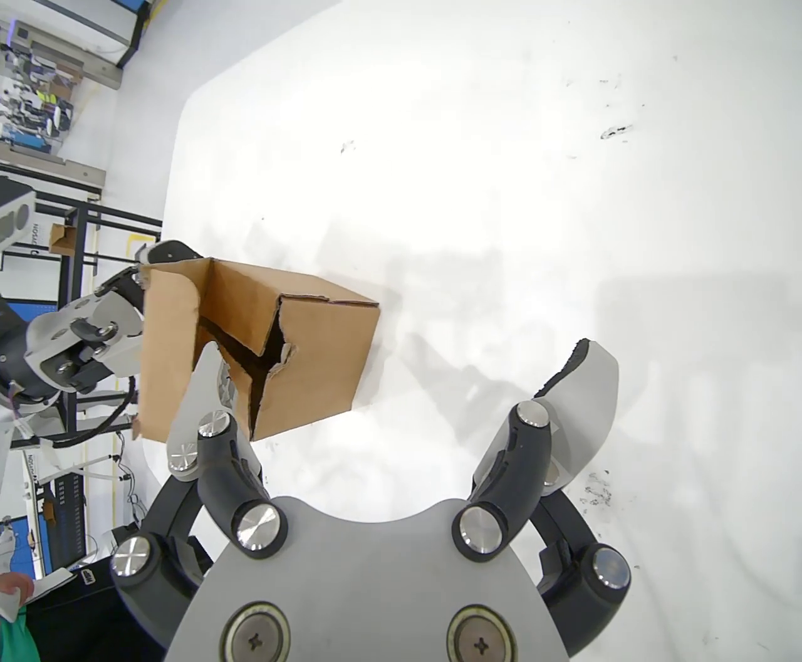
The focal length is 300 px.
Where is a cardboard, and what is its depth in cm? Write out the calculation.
Pixel: (293, 338)
Edge pixels: (142, 348), (366, 356)
Apparent size = √((366 − 142)² + (356 − 348)²) = 224 px
Actual size ≈ 12.3 cm
Depth = focal length × actual size / apparent size = 300 × 12.3 / 224 = 16.5 cm
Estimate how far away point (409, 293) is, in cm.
19.7
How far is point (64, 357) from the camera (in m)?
0.195
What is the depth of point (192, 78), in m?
2.059
